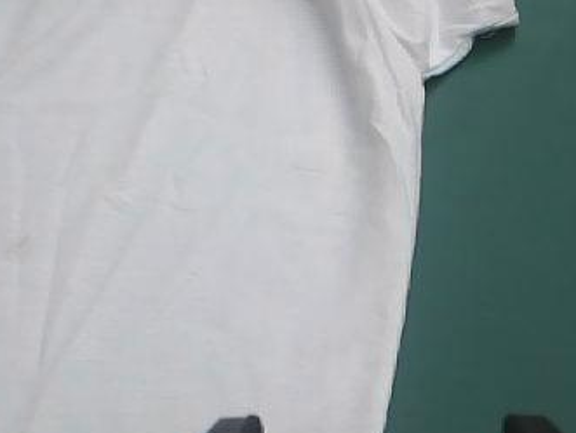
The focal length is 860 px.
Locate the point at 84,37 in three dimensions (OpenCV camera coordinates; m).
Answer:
(-0.098, -0.087, 0.437)

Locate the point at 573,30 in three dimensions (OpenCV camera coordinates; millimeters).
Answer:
(140, -92, 417)

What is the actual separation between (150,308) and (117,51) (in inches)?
5.69

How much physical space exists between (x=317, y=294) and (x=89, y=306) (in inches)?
3.58

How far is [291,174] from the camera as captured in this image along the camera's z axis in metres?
0.381

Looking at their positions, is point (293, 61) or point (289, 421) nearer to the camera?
point (289, 421)

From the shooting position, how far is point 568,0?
428 millimetres

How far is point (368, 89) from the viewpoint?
39.9 cm

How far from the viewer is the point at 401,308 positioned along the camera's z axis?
0.338 m

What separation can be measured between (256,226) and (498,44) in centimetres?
15.5

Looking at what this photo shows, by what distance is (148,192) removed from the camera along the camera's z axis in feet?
1.252

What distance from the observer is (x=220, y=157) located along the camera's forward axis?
0.389 m

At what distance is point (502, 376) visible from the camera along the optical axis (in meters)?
0.319

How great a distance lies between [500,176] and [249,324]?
0.419 feet

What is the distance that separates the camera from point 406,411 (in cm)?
31.5

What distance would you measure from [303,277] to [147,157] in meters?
0.095

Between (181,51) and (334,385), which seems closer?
(334,385)

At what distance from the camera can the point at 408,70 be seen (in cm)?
40.4

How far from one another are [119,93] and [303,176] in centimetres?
10.1

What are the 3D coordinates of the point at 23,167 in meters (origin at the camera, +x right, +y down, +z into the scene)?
(-0.116, -0.021, 0.395)
